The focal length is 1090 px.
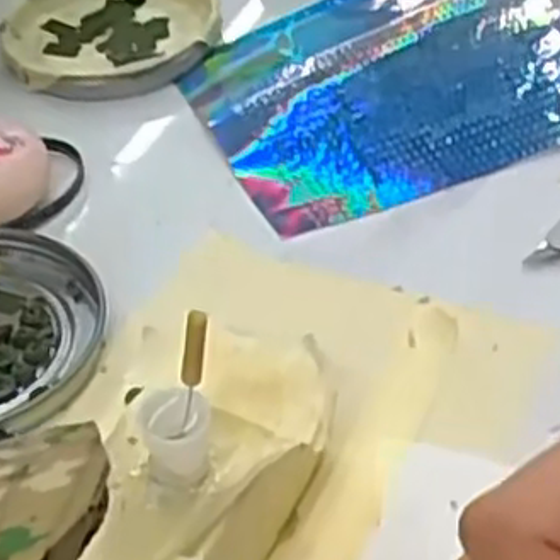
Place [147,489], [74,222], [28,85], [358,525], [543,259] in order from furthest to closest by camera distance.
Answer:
[28,85] > [74,222] > [543,259] > [358,525] > [147,489]

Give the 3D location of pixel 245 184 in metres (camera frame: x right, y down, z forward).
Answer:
(-0.011, -0.030, 0.350)

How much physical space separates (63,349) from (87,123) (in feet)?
0.358

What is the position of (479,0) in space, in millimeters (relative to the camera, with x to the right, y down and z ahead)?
(70, -98, 392)

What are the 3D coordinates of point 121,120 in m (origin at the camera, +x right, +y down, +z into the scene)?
(-0.055, -0.055, 0.378)

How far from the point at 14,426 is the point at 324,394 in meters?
0.089

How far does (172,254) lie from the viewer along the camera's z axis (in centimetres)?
32.7

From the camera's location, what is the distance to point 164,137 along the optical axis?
36.8cm

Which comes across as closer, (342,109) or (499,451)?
(499,451)

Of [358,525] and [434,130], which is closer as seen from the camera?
[358,525]

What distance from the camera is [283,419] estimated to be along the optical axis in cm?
23.0

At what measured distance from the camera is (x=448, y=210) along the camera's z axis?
333 millimetres

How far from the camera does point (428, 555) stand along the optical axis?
0.242 m

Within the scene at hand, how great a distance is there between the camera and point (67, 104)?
385mm

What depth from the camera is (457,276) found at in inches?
12.26

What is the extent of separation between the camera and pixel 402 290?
30.6 centimetres

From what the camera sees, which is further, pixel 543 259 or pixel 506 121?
pixel 506 121

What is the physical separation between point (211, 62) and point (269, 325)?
0.440 ft

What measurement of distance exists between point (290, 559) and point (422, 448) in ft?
0.151

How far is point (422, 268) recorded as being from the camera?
31.3 centimetres

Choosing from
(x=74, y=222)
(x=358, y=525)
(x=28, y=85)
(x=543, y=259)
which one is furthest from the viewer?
(x=28, y=85)

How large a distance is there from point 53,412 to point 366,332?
0.281 ft

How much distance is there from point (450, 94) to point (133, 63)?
0.116 meters
